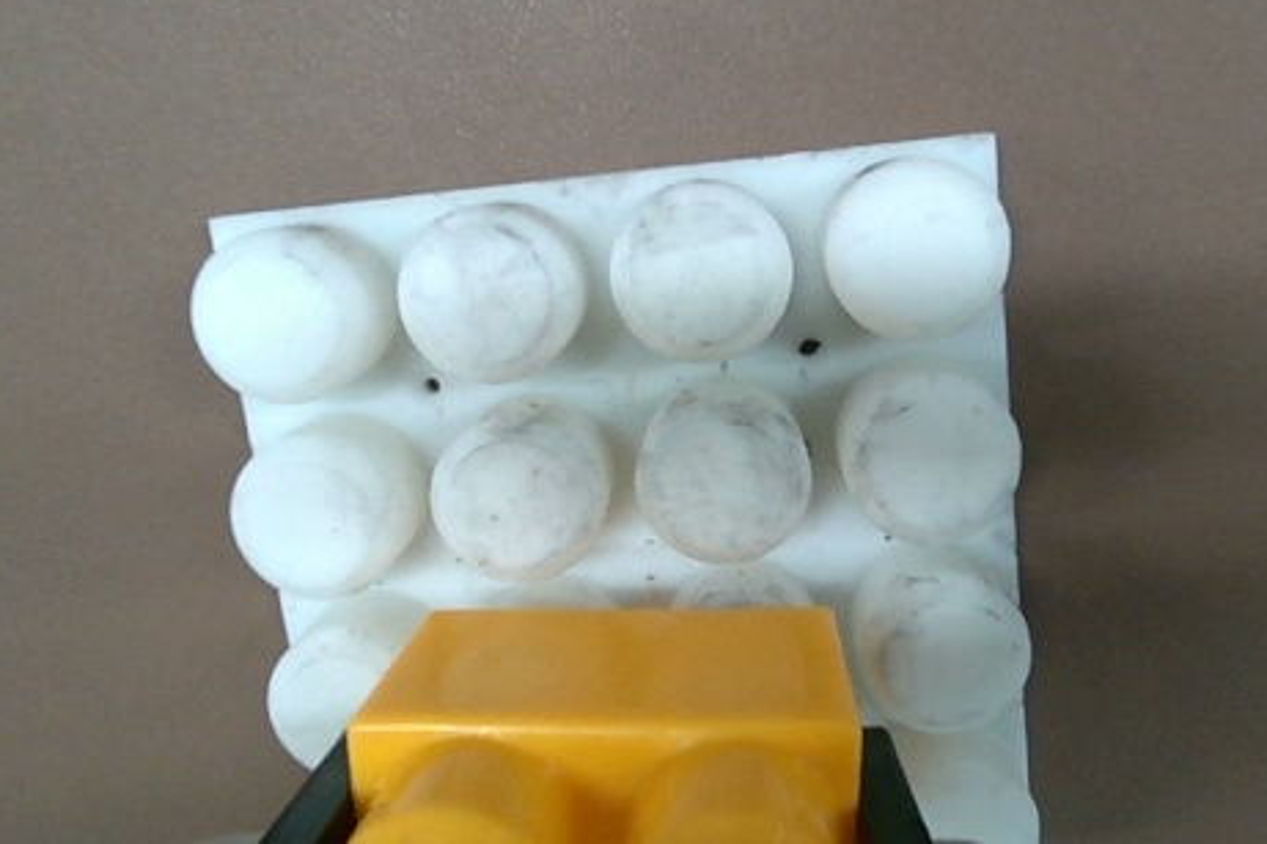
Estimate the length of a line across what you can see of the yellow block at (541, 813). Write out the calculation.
Actual size ≈ 5.7 cm
Edges: (361, 813), (853, 813)
Apparent size = 853 − 361 = 492 px
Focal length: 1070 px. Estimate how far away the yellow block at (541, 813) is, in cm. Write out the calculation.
Distance = focal length × actual size ÷ apparent size = 1070 × 5.7 ÷ 492 = 12.4 cm
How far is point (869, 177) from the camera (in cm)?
15.7
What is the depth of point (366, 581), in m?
0.171
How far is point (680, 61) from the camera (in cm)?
17.2
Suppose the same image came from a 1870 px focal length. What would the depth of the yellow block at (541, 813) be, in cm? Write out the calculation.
Distance = focal length × actual size ÷ apparent size = 1870 × 5.7 ÷ 492 = 21.7 cm
